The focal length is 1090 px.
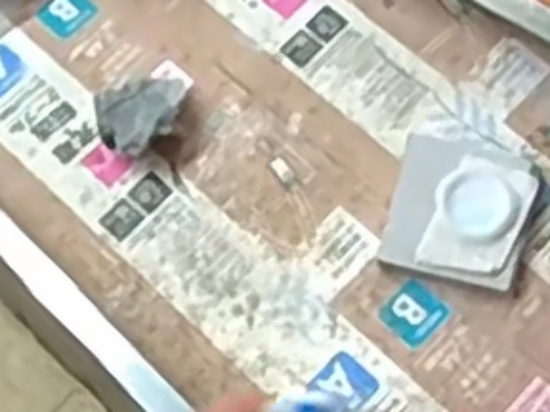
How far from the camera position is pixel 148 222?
1.359 ft

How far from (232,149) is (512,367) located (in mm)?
134

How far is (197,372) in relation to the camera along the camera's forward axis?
390 millimetres

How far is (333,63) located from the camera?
427 millimetres

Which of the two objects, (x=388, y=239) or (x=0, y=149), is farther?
(x=0, y=149)

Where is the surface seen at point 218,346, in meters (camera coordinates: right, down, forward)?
(-0.019, 0.050, 0.392)

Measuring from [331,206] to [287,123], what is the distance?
0.039m

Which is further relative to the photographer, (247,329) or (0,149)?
(0,149)

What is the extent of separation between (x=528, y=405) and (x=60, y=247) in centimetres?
17.9

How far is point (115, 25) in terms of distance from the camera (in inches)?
17.66

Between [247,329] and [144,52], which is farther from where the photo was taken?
[144,52]

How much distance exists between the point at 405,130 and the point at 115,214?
11.3 cm

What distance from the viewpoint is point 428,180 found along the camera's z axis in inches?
15.39

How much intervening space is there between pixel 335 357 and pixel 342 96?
103mm

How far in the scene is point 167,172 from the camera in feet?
1.383

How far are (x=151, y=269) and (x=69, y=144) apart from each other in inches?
2.46

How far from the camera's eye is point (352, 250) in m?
0.397

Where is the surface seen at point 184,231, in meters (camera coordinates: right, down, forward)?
(-0.033, 0.009, 0.411)

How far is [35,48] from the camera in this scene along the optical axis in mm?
451

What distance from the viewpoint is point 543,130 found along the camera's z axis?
0.403 meters

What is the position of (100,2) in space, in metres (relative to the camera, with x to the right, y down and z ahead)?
(-0.069, -0.082, 0.453)
